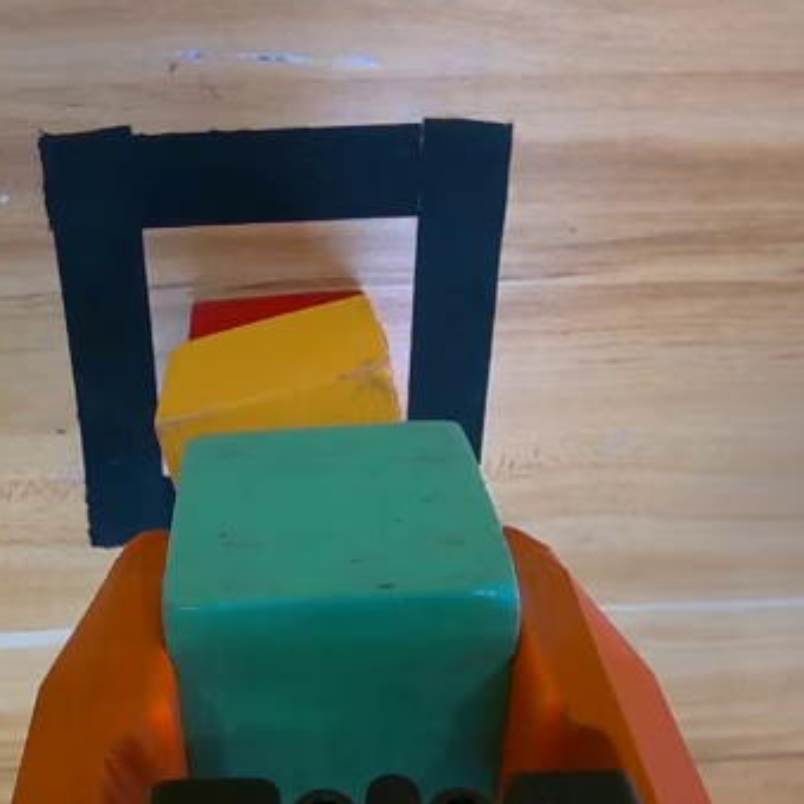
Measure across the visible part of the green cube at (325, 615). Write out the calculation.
Actual span: about 3.9 cm
Edges: (167, 623), (520, 607)
Apparent span = sqrt((520 - 167)^2 + (623 - 607)^2) = 353 px
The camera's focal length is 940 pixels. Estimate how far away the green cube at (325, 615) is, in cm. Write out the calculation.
Distance = focal length * actual span / apparent span = 940 * 3.9 / 353 = 10.4 cm
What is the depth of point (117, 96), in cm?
19.6
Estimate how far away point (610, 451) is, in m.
0.242
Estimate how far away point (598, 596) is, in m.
0.264
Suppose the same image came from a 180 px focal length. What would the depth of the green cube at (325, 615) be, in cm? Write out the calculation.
Distance = focal length * actual span / apparent span = 180 * 3.9 / 353 = 2.0 cm
